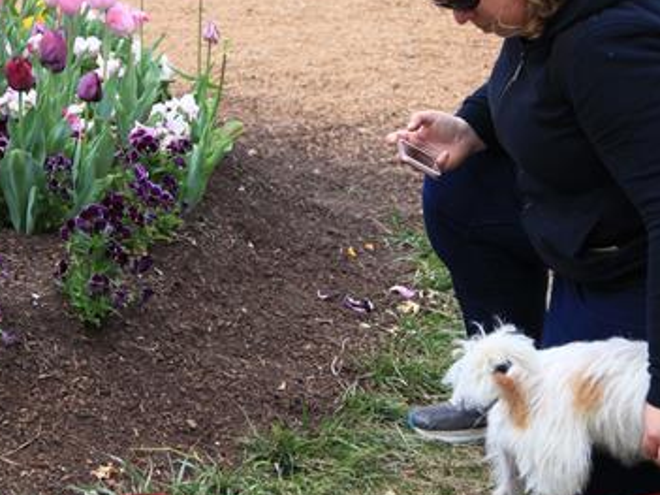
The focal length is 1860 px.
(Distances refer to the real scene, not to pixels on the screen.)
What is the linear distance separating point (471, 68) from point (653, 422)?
3.72 meters

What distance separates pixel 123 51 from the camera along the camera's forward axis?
508cm

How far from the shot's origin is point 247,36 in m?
7.31

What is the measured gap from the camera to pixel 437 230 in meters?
4.23

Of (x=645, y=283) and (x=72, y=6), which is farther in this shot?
(x=72, y=6)

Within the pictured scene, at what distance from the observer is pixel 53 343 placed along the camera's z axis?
4157mm

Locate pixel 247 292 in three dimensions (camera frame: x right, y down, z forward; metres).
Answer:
(-0.21, 0.11, 4.70)

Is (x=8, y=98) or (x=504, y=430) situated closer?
(x=504, y=430)

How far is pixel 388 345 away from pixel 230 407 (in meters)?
0.58

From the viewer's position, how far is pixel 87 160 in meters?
4.45

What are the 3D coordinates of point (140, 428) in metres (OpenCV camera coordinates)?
(-0.42, 0.40, 4.07)

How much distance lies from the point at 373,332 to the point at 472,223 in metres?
0.66

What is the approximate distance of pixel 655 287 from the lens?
132 inches

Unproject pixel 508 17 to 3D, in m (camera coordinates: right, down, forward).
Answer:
(0.33, -0.42, 3.47)

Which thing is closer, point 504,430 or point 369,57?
point 504,430

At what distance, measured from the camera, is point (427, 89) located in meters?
6.77

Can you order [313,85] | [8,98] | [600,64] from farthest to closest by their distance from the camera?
[313,85] > [8,98] > [600,64]

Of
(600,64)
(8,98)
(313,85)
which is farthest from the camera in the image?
(313,85)

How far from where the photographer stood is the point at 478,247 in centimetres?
420

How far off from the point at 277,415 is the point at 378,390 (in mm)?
293

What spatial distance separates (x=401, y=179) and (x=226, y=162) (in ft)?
2.32

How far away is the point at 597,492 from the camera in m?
3.86

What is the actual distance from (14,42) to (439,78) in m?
2.29
